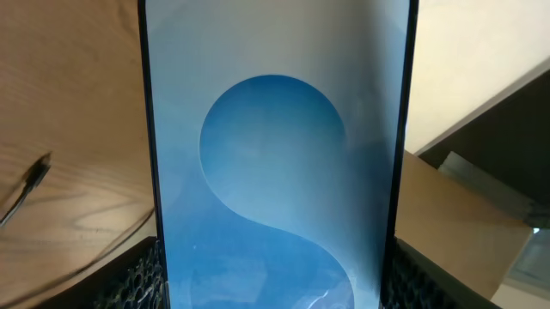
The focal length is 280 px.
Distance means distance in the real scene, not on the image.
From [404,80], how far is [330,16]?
28mm

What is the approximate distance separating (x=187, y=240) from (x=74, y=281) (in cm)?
48.9

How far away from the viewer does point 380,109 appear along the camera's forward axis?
83 mm

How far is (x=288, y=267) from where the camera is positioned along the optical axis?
91 mm

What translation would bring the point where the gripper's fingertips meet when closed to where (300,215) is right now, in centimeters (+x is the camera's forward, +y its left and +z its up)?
(-0.7, -0.8, 1.4)

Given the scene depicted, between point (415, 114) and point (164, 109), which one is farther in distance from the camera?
point (415, 114)

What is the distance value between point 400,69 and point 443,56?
546 mm

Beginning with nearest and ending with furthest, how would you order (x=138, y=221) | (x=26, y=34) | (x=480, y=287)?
(x=26, y=34), (x=138, y=221), (x=480, y=287)

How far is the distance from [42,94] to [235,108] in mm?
240

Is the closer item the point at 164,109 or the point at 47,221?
the point at 164,109

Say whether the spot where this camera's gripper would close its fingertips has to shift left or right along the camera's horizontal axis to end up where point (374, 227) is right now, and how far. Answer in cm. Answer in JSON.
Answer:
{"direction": "right", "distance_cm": 3.2}

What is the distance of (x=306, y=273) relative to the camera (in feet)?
0.30

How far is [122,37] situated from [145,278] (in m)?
0.25

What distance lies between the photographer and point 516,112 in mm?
573

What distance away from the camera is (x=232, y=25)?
0.08 m

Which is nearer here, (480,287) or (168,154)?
(168,154)

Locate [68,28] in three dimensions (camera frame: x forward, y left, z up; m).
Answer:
(0.217, 0.164, 0.099)

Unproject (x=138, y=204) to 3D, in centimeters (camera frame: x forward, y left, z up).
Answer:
(45.5, 22.7, -8.2)

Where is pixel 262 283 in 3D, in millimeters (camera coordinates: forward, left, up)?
(93, 5, -43)

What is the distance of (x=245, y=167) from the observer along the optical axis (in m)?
0.09

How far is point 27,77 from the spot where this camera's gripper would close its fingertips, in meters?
0.25

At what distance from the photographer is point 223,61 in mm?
80

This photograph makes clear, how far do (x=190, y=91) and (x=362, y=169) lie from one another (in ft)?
0.18

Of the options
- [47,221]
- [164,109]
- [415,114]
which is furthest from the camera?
[415,114]

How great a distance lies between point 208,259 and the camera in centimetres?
9.0

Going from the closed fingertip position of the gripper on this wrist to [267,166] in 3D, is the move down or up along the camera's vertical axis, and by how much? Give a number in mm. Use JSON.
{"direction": "up", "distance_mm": 30}

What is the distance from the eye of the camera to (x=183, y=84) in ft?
0.26
